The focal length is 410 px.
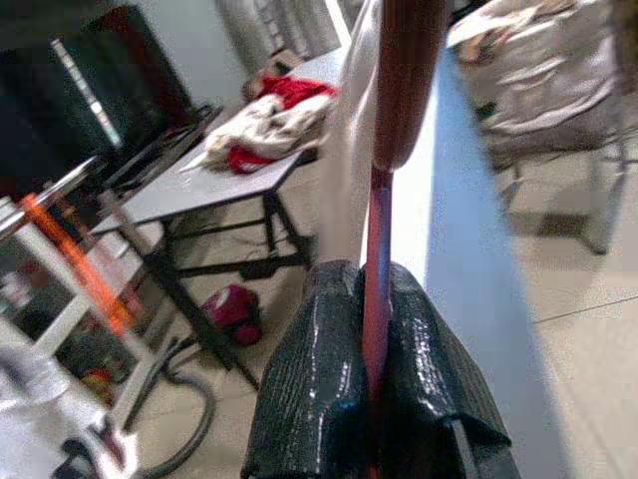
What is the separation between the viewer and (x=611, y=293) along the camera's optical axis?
3.298ft

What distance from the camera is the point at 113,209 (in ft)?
2.123

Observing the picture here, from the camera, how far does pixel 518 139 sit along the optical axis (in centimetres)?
106.5

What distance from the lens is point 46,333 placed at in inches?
44.57

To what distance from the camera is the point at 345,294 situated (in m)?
0.072

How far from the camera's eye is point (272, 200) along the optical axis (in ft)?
2.824

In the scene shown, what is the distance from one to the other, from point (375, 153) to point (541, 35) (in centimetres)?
108.5

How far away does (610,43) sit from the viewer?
1.003m

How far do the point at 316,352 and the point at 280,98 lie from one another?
1.048 meters

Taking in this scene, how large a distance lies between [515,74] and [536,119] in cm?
12.8

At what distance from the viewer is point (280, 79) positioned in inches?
42.41

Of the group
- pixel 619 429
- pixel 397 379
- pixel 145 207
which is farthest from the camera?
pixel 145 207

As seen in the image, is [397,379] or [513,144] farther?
[513,144]

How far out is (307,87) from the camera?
1.007 meters

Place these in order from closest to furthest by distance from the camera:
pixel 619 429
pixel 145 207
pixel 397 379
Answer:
pixel 397 379, pixel 619 429, pixel 145 207

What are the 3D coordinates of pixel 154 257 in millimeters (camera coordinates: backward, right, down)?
(-732, -306, 39)

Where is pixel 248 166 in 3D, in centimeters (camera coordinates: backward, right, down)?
(-90.6, -16.5, -15.8)

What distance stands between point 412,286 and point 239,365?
818 millimetres

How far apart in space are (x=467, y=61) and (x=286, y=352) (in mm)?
1111

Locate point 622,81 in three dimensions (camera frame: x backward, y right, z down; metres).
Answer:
(-1.063, 0.790, -0.408)

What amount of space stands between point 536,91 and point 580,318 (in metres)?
0.571

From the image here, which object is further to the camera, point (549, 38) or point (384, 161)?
point (549, 38)
